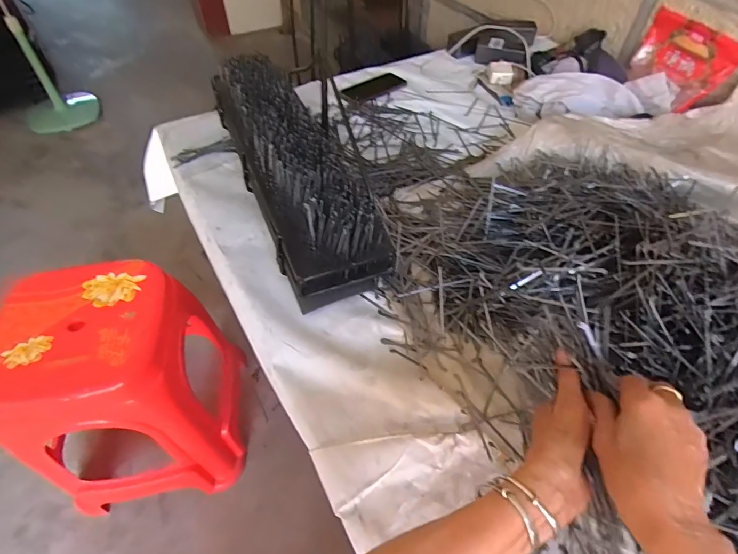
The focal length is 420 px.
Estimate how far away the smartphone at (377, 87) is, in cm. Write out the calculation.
Opposite edges: (343, 98), (400, 77)
Physical size parallel to the image plane ≈ 14.6 cm
Apparent size = sqrt((400 - 343)^2 + (98 - 77)^2) = 61 px
Depth = focal length * physical size / apparent size = 420 * 14.6 / 61 = 100.5 cm
